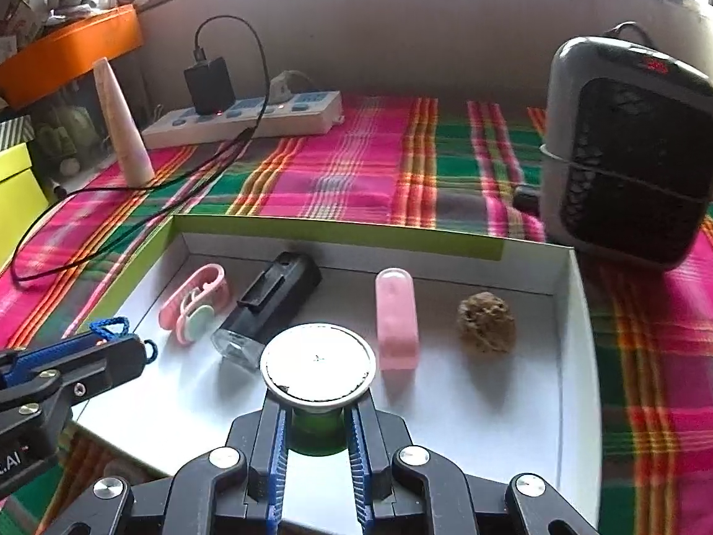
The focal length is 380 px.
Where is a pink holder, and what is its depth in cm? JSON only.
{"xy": [393, 284], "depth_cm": 17.4}
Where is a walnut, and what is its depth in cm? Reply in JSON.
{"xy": [486, 323], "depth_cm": 15.1}
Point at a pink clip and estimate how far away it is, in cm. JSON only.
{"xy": [200, 298], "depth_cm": 20.1}
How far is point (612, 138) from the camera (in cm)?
14.0
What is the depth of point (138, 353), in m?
0.146
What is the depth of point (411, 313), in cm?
16.4
